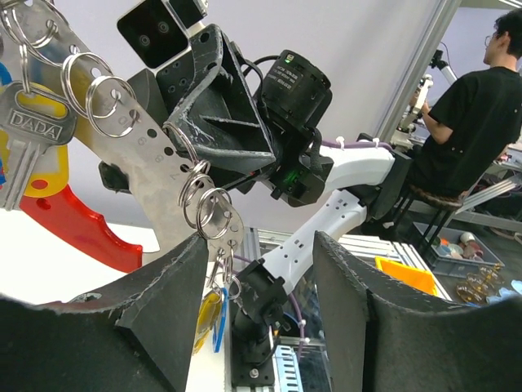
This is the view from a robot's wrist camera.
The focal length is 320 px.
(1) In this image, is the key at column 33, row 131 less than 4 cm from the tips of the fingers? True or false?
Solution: False
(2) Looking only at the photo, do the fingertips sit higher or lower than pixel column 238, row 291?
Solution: Higher
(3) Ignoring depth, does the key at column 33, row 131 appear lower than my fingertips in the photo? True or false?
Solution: False
